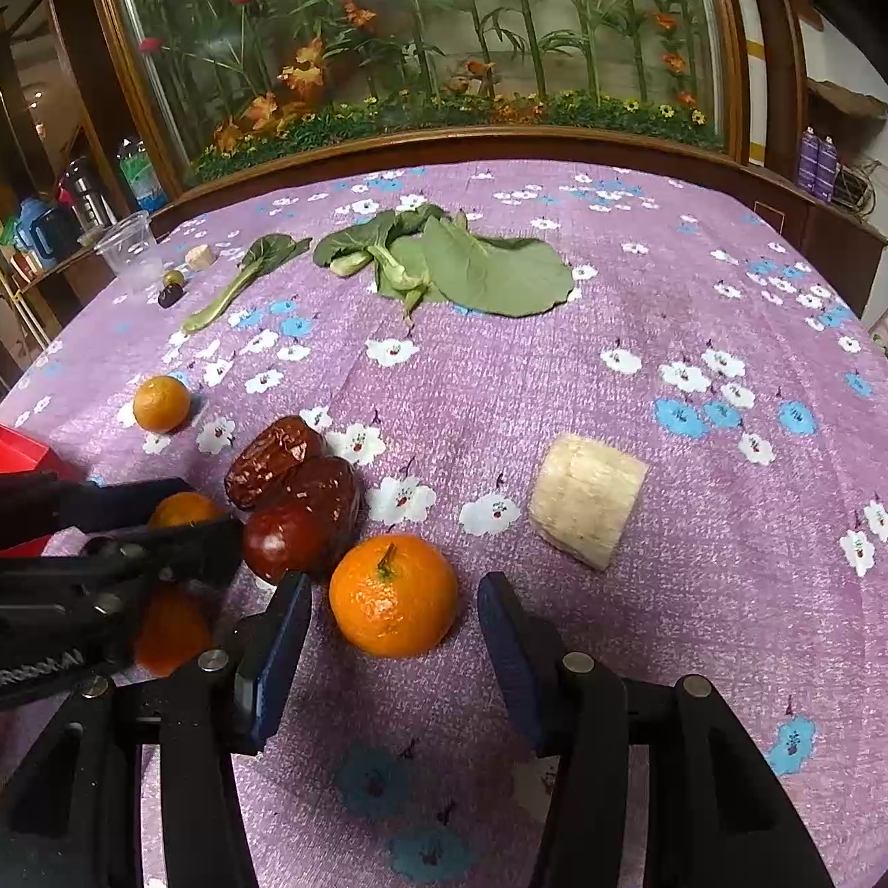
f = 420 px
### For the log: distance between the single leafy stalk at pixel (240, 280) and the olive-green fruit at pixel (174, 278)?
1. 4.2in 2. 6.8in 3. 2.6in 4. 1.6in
1

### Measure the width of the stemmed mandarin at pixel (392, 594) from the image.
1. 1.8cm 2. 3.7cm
2

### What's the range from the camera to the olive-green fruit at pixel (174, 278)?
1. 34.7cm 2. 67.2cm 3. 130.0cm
1

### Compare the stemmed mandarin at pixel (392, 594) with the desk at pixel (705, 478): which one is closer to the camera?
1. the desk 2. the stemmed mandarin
2

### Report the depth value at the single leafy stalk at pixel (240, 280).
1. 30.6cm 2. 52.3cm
1

